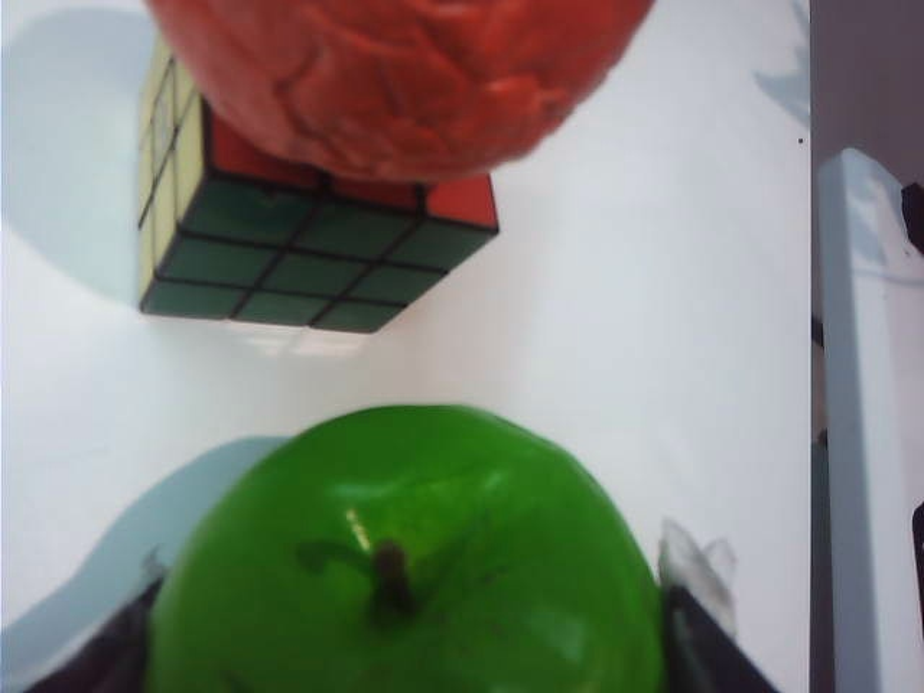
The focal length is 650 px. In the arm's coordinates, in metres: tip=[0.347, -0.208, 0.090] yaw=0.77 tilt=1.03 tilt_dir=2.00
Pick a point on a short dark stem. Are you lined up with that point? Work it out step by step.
Short dark stem: pixel (390, 559)
Spot straight below the gripper: (410, 610)
Gap right in the picture ≈ -0.006 m
Gap up in the picture ≈ 0.005 m
Picture right, in the arm's axes = (cos(yaw), sin(yaw)) = (cos(0.77), sin(0.77)) = (0.718, 0.696)
Picture up, in the arm's axes = (-sin(yaw), cos(yaw)) = (-0.696, 0.718)
Move = gap right × picture right + gap up × picture up = -0.006 × (0.718, 0.696) + 0.005 × (-0.696, 0.718) = (-0.008, -0.001) m
New position = tip + move = (0.347, -0.208) + (-0.008, -0.001) = (0.339, -0.209) m
Distance to move = √((-0.008)² + (-0.001)²) = 0.008 m
Lined up (within 0.02 m)? 0.008 < 0.02, so yes
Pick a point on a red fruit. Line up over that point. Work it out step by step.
Red fruit: pixel (386, 90)
Spot straight below the gripper: (410, 610)
Gap right in the picture ≈ -0.026 m
Gap up in the picture ≈ 0.050 m
Picture right, in the arm's axes = (cos(yaw), sin(yaw)) = (cos(0.77), sin(0.77)) = (0.718, 0.696)
Picture up, in the arm's axes = (-sin(yaw), cos(yaw)) = (-0.696, 0.718)
Move = gap right × picture right + gap up × picture up = -0.026 × (0.718, 0.696) + 0.050 × (-0.696, 0.718) = (-0.053, 0.018) m
New position = tip + move = (0.347, -0.208) + (-0.053, 0.018) = (0.294, -0.190) m
Distance to move = √((-0.053)² + 0.018²) = 0.056 m
Lined up already (within 0.02 m)? 0.056 ≥ 0.02, so no
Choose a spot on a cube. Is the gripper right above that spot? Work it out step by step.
Cube: pixel (251, 237)
Spot straight below the gripper: (410, 610)
Gap right in the picture ≈ -0.029 m
Gap up in the picture ≈ 0.060 m
Picture right, in the arm's axes = (cos(yaw), sin(yaw)) = (cos(0.77), sin(0.77)) = (0.718, 0.696)
Picture up, in the arm's axes = (-sin(yaw), cos(yaw)) = (-0.696, 0.718)
Move = gap right × picture right + gap up × picture up = -0.029 × (0.718, 0.696) + 0.060 × (-0.696, 0.718) = (-0.063, 0.023) m
New position = tip + move = (0.347, -0.208) + (-0.063, 0.023) = (0.284, -0.185) m
Distance to move = √((-0.063)² + 0.023²) = 0.067 m
Lined up (within 0.02 m)? 0.067 ≥ 0.02, so no
